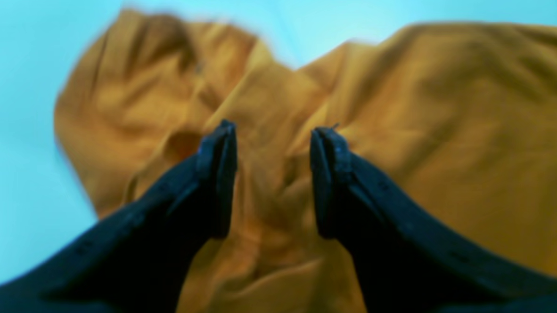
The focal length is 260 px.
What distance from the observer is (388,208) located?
0.065 m

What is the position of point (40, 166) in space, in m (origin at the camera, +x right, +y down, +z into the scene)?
(-0.163, 0.007, 0.172)

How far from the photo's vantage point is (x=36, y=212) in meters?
0.163

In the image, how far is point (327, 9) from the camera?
0.747 feet

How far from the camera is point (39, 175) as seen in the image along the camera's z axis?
17.0 centimetres

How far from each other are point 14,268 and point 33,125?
96mm

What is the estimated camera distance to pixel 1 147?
0.563 ft

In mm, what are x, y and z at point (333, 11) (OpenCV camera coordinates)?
(48, -127, 227)

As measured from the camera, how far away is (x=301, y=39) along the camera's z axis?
0.719 ft

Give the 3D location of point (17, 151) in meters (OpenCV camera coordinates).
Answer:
(-0.180, -0.003, 0.172)

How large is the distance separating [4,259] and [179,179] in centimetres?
16.9

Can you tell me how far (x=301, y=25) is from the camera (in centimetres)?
22.3

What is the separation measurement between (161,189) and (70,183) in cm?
14.3

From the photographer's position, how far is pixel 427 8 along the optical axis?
233 millimetres

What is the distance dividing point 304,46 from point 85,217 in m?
0.205

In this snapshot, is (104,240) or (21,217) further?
(21,217)

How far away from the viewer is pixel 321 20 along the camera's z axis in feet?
0.738

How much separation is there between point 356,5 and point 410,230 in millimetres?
229

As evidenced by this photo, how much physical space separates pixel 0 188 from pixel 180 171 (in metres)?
0.174
